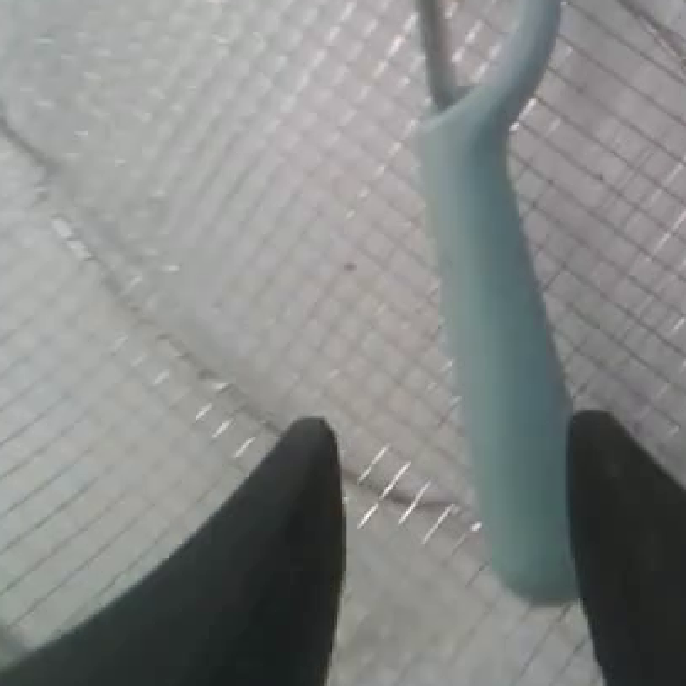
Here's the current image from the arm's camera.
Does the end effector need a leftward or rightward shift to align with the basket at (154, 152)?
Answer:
left
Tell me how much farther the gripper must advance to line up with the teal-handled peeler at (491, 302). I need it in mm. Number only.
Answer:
35
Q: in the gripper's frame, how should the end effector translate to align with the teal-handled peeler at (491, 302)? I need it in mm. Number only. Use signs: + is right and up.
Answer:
[9, 16]
